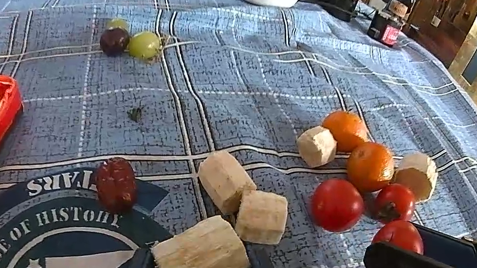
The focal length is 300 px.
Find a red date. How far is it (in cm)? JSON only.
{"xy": [116, 182], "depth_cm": 15.1}
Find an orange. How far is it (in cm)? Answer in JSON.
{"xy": [370, 164], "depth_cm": 17.7}
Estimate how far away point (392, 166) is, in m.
0.179
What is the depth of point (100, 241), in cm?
14.4
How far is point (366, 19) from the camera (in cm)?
47.7
